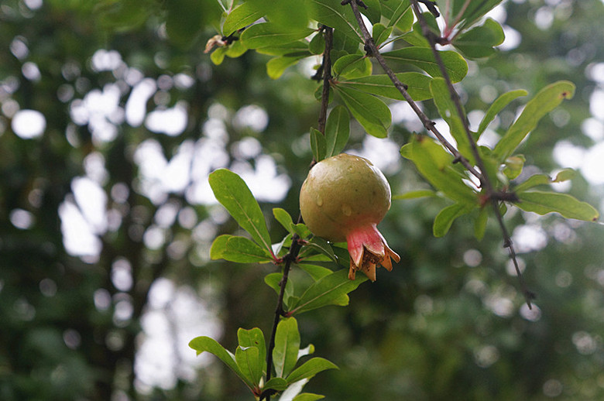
1. Looking at the green leaf at (389,89), how wide is it?
1.4 cm
2. how long the green leaf at (389,89) in real life
[A] 2.4 cm [B] 1.1 cm [C] 11.1 cm [D] 5.2 cm
[D] 5.2 cm
3. In this image, is the unripe green pomegranate at (349,209) narrower than 10 cm?
[A] No [B] Yes
[B] Yes
4. What is the longest dimension of the unripe green pomegranate at (349,209)?
[A] 6.5 cm [B] 13.8 cm
[A] 6.5 cm
5. How far would I have to move to get from the green leaf at (389,89) to the unripe green pomegranate at (349,209) in a straight line?
[A] 5.3 cm [B] 13.6 cm [C] 8.5 cm [D] 21.9 cm
[C] 8.5 cm
